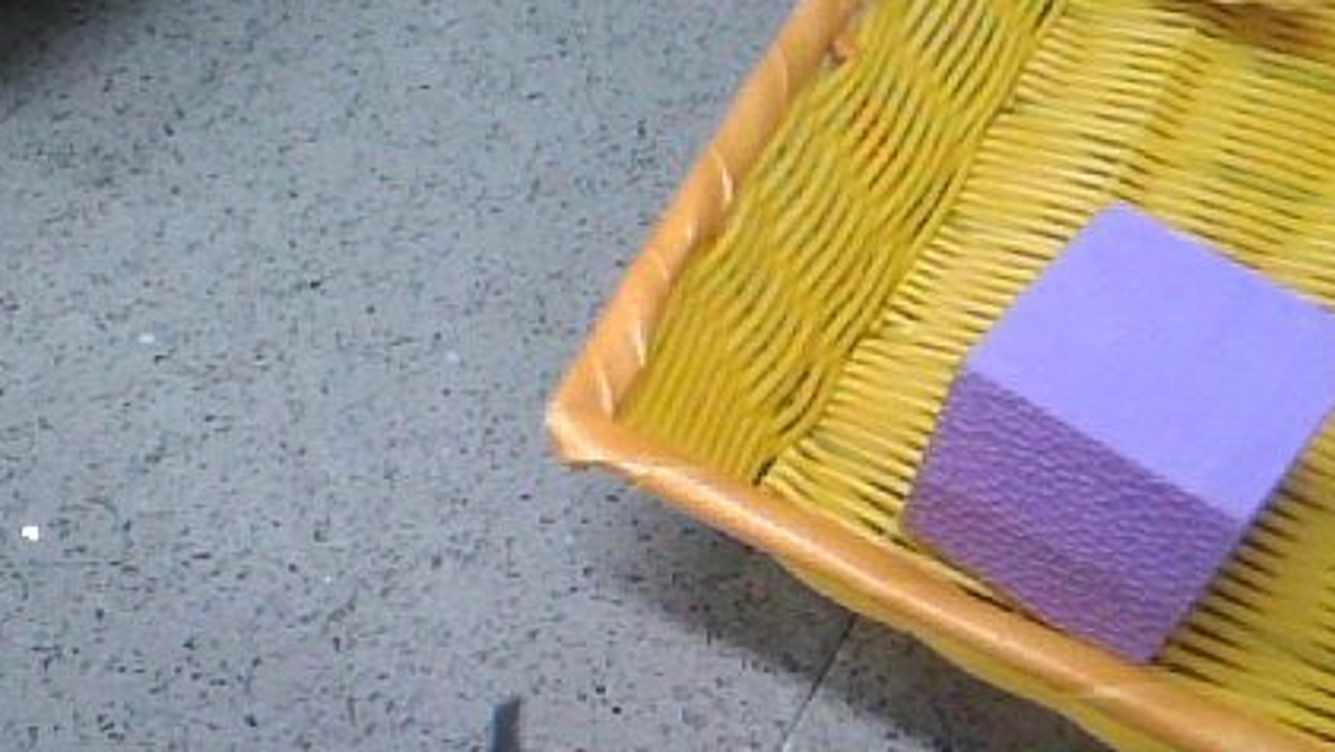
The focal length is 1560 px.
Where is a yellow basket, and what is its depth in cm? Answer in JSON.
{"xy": [978, 77], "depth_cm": 42.7}
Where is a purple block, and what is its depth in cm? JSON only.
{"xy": [1152, 385], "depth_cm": 30.3}
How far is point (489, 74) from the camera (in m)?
0.462
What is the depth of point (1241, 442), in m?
0.295
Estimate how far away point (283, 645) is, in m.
0.356
